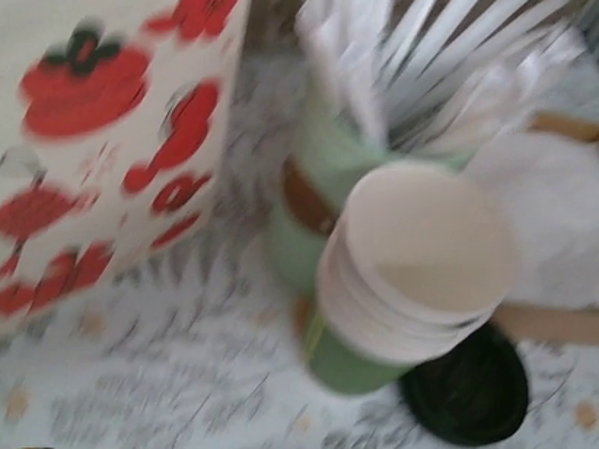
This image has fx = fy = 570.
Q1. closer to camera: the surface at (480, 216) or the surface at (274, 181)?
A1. surface at (480, 216)

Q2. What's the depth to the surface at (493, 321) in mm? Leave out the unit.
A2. 396

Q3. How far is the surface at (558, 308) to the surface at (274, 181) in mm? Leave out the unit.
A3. 239

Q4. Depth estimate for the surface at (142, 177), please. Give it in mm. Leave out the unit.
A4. 307

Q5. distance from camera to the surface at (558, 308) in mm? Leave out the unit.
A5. 392

